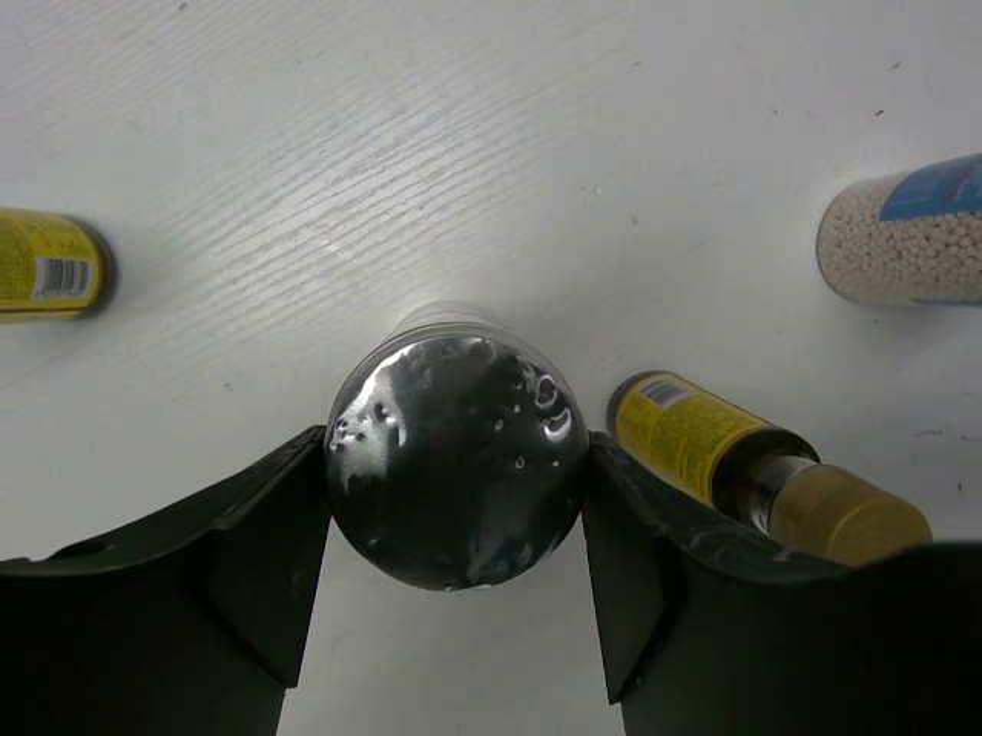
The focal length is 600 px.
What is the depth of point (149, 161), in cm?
25.4
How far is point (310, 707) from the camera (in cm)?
30.1
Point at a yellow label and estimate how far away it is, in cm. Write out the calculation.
Location: (49, 259)
Edge pixels: (52, 215), (52, 316)
Size in pixels = 316 − 215 = 101 px
Actual size ≈ 3.9 cm
Distance from the camera = focal length × actual size / size in pixels = 600 × 3.9 / 101 = 23.2 cm
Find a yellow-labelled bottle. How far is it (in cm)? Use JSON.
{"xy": [744, 466], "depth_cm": 18.2}
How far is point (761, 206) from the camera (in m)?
0.282
